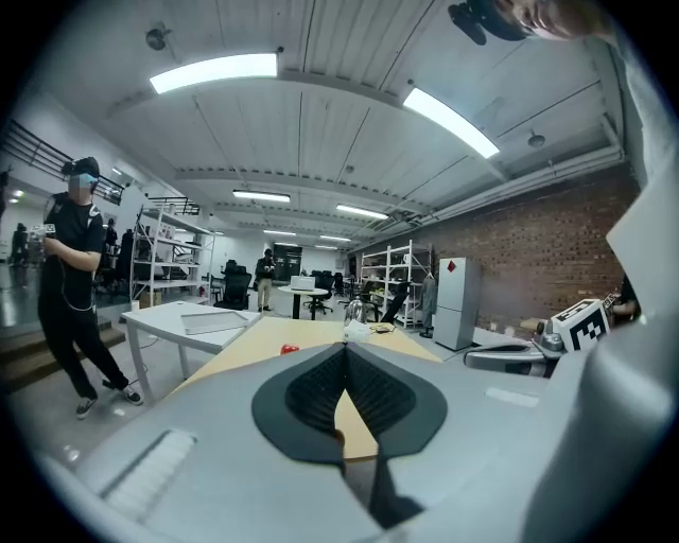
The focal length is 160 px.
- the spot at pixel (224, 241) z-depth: 207 inches
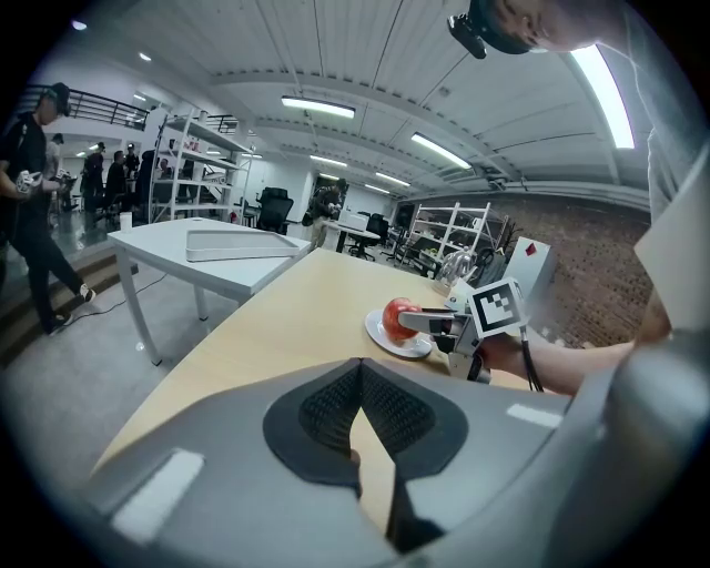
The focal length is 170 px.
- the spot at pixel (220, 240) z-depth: 19 inches
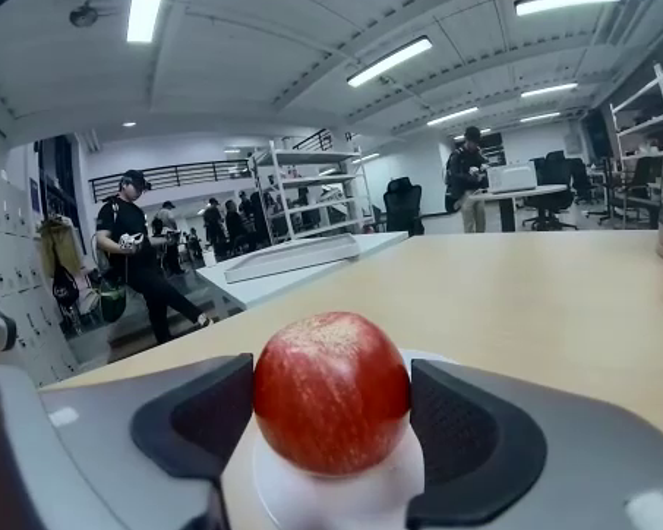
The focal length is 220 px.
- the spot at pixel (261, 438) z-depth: 5 inches
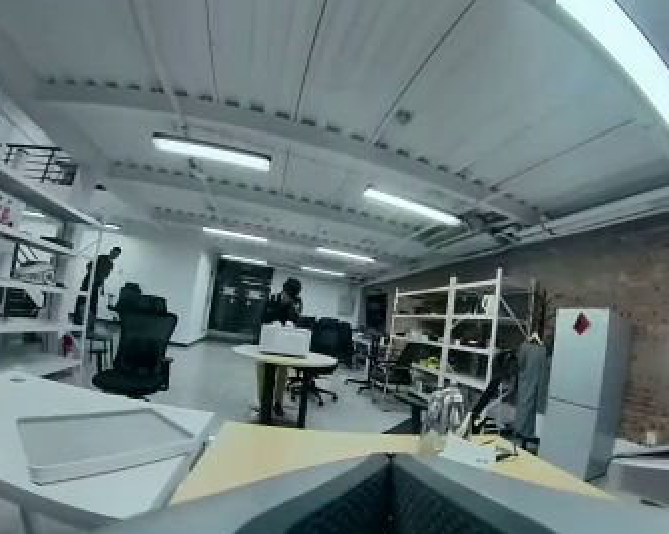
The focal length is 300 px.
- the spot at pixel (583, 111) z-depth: 67 inches
